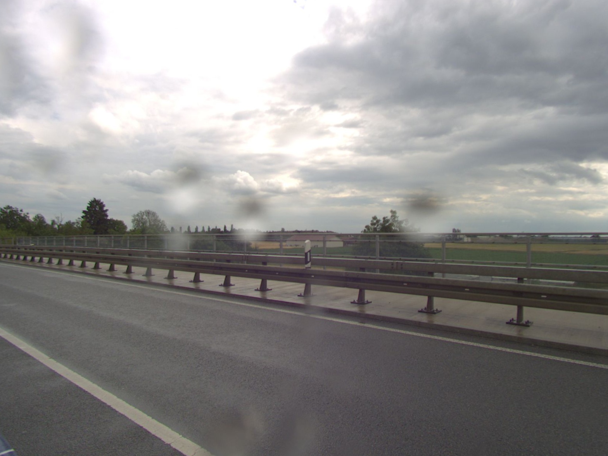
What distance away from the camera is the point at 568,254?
8213mm

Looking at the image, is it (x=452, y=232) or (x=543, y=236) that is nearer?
(x=543, y=236)

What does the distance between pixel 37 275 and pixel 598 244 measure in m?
16.5

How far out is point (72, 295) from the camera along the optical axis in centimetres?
888

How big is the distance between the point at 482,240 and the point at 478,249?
201 millimetres

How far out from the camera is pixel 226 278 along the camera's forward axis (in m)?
9.92

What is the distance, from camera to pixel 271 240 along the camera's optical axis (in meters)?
13.3

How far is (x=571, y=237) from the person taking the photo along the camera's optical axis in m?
8.21

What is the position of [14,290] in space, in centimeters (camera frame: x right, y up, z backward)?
(-783, -164, -1003)

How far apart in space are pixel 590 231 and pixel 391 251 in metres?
31.3

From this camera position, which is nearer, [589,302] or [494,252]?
[589,302]

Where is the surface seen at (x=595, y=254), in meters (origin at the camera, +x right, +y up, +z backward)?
(5.64, -0.49, -7.88)

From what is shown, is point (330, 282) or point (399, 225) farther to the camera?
point (399, 225)

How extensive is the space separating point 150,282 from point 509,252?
30.3ft

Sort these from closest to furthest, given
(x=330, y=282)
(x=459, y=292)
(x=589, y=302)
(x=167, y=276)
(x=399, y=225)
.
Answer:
(x=589, y=302), (x=459, y=292), (x=330, y=282), (x=167, y=276), (x=399, y=225)

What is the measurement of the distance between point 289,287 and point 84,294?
494 centimetres

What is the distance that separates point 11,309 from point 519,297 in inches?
352

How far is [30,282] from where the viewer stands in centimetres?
1159

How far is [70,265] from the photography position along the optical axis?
16.5 metres

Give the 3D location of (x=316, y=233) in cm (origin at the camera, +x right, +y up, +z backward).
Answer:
(39, -17, -1211)

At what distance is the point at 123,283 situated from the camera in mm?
11225

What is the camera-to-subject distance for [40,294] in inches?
359

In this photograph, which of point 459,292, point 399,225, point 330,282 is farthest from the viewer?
point 399,225
